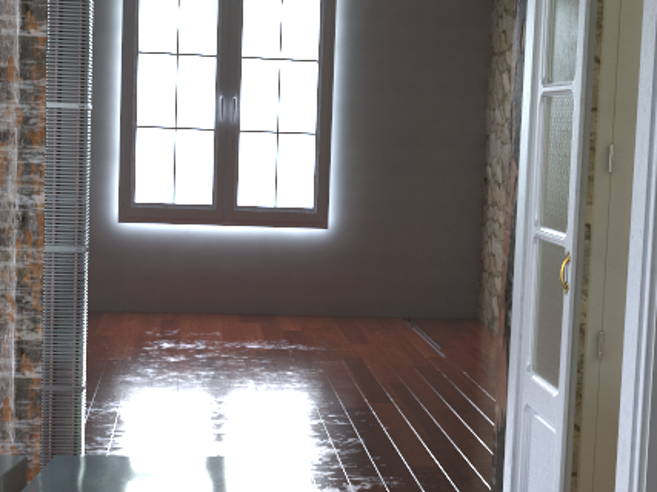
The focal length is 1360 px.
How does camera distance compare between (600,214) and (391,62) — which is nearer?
(600,214)

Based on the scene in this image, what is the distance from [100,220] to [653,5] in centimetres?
772

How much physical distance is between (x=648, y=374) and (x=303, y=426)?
369 cm

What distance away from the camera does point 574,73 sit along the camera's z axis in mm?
3805

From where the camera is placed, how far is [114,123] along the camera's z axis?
10.3 metres

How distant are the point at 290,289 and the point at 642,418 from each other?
24.7 feet

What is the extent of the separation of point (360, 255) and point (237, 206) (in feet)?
3.40

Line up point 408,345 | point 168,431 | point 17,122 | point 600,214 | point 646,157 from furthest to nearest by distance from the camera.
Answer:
point 408,345 → point 168,431 → point 600,214 → point 17,122 → point 646,157

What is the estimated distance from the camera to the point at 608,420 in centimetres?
441

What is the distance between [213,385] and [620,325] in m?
3.66

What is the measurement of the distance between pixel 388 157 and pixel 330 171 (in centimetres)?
49

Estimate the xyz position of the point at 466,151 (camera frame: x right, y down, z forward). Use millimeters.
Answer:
(1086, -740, 10630)

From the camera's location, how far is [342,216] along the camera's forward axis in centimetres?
1057

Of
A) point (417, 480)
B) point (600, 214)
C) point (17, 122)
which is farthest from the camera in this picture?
point (417, 480)

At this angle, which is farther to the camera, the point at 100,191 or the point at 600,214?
the point at 100,191

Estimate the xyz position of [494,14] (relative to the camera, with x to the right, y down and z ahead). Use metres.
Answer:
(1.28, -1.78, 10.42)

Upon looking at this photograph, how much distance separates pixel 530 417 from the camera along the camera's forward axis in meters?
4.17

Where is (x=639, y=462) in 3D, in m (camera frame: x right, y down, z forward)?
(0.72, 0.50, 3.13)

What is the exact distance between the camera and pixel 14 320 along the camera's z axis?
389 cm

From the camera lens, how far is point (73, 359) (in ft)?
12.8

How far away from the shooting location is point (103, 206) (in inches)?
409

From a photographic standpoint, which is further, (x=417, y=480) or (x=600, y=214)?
(x=417, y=480)

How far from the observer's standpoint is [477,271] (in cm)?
1072
